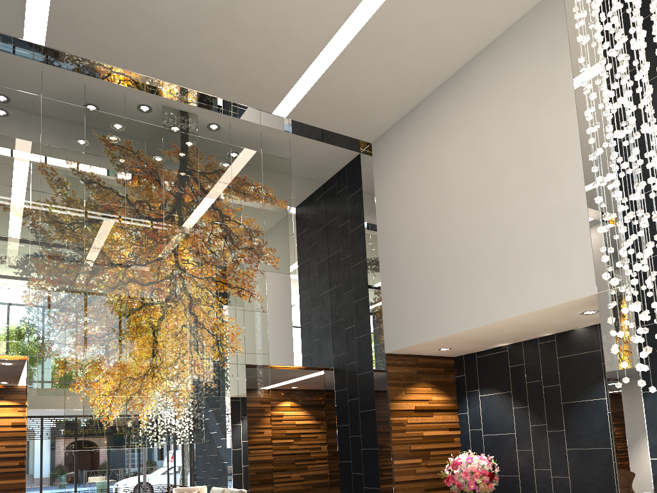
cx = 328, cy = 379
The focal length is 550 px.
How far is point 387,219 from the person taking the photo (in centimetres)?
777

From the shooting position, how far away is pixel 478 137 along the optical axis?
6338 millimetres

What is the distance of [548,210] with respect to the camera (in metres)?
5.50

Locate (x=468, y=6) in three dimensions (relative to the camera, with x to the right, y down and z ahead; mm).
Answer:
(1435, -3820, 5663)

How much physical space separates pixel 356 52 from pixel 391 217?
6.98 feet

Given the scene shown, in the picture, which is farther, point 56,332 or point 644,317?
point 56,332

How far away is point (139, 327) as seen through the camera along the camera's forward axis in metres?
6.48

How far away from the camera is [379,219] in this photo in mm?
7939

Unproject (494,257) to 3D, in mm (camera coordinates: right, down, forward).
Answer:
(1831, -1346, 6086)

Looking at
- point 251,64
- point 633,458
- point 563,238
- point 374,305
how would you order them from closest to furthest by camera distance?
point 633,458, point 563,238, point 251,64, point 374,305

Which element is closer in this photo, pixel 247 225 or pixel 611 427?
pixel 611 427

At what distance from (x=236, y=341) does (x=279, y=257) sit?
1.38m

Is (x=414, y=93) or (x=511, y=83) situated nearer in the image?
(x=511, y=83)

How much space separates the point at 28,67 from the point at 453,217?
5.14m

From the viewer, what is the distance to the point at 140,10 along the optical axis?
5515mm

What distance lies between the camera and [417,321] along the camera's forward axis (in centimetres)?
718

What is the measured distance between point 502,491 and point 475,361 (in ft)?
6.11

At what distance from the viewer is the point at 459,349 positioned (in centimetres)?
774

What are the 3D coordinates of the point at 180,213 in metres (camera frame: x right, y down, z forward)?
(-1.85, -2.08, 6.93)

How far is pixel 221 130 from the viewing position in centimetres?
764

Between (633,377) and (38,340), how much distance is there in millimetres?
5844

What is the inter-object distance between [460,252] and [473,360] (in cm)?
203

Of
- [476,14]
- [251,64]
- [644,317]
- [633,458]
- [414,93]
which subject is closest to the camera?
[644,317]
